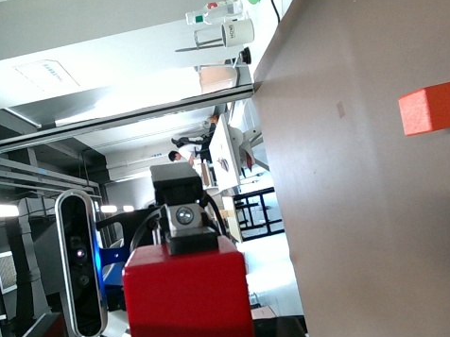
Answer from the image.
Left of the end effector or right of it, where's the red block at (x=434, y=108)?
right
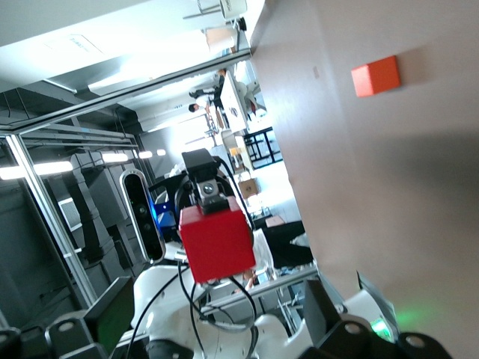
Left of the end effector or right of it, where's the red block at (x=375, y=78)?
right
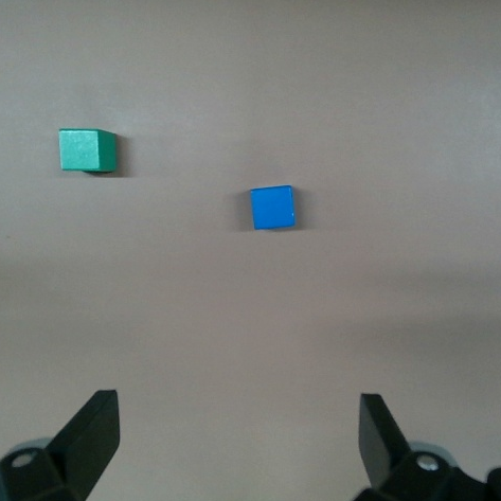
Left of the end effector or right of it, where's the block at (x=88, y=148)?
left
